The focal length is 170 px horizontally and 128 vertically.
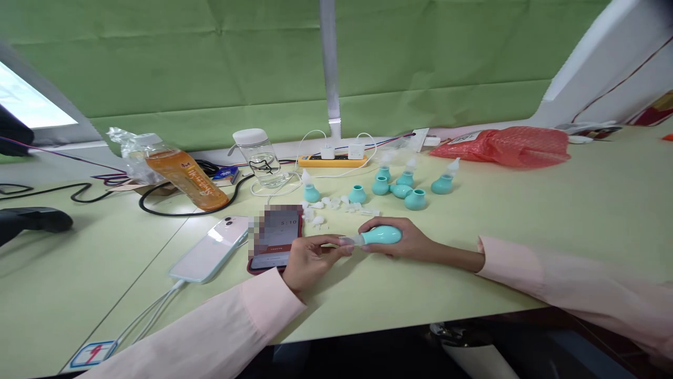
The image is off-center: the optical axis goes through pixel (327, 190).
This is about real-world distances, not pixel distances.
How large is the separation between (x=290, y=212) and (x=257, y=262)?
12.5cm

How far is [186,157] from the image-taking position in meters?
0.309

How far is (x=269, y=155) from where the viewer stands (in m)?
0.422

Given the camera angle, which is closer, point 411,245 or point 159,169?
point 411,245

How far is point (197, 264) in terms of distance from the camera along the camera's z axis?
26.5cm

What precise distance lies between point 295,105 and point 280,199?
387mm

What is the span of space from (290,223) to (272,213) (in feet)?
0.165

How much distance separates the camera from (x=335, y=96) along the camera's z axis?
1.784ft

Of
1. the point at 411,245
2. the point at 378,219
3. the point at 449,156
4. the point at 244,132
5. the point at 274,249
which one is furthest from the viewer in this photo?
the point at 449,156

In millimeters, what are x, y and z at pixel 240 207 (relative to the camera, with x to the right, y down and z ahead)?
(-201, 53, 386)

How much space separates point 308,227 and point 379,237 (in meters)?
0.142

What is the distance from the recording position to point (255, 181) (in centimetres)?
48.6

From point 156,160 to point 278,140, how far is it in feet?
1.123

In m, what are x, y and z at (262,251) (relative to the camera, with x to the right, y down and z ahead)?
(-0.105, 0.131, 0.272)

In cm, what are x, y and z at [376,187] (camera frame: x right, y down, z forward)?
(11.2, -0.7, 38.0)

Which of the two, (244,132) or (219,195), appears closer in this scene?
(244,132)

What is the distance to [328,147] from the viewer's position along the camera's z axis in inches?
19.28

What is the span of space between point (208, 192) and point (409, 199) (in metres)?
0.419

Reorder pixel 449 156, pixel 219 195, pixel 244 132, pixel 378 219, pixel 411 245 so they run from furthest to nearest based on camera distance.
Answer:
1. pixel 449 156
2. pixel 219 195
3. pixel 244 132
4. pixel 378 219
5. pixel 411 245

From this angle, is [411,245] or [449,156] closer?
[411,245]

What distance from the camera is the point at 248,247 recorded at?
0.284 metres

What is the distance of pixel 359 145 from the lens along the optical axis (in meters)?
0.471

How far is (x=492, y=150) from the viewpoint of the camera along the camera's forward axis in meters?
0.444
